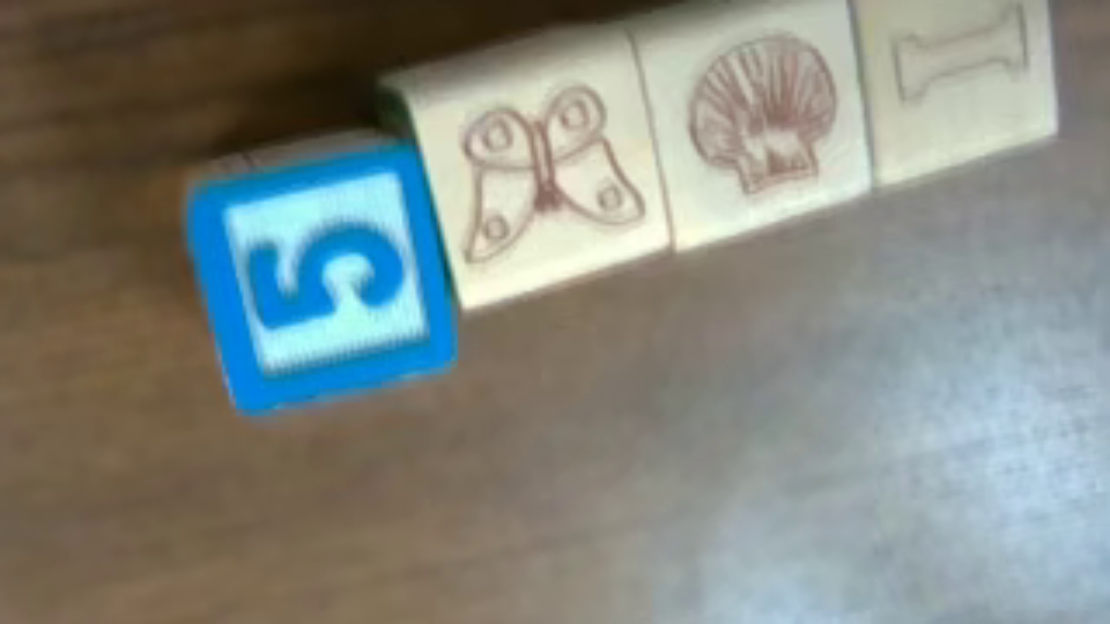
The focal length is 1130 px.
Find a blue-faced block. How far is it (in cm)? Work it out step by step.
Location: (317, 258)
Opposite edges: (296, 158), (346, 392)
Size in pixels = √((346 − 296)² + (392 − 158)²) = 239 px
Actual size ≈ 3.0 cm
Distance = focal length × actual size ÷ size in pixels = 1130 × 3.0 ÷ 239 = 14.2 cm
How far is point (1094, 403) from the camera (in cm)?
20.8
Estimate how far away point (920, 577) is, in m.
0.210
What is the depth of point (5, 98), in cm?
15.9
